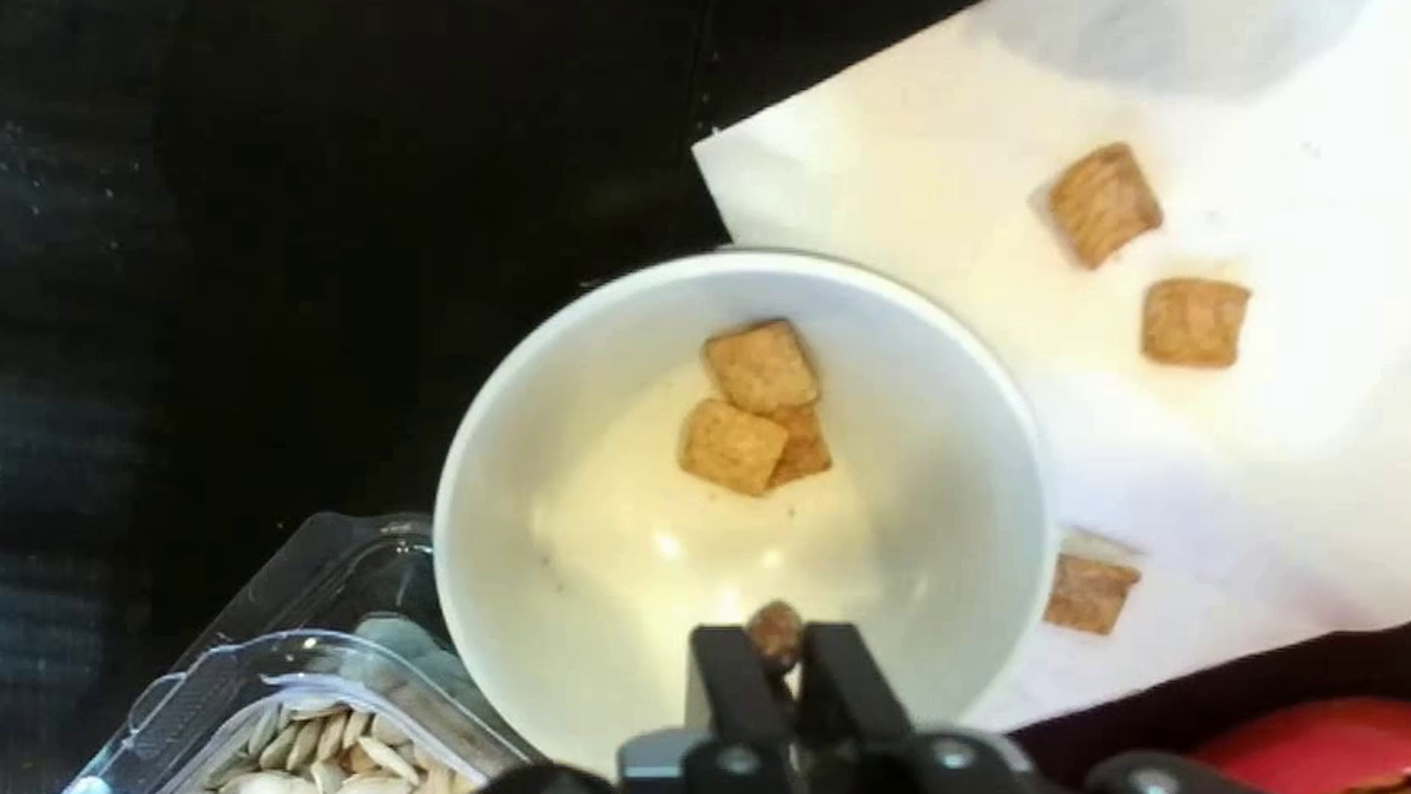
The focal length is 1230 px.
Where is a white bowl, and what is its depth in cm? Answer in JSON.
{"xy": [601, 552], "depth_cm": 27.5}
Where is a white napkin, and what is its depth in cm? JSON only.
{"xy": [1344, 92], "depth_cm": 24.2}
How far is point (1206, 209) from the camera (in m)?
0.253
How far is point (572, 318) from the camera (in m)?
0.207
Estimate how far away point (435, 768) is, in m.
0.274
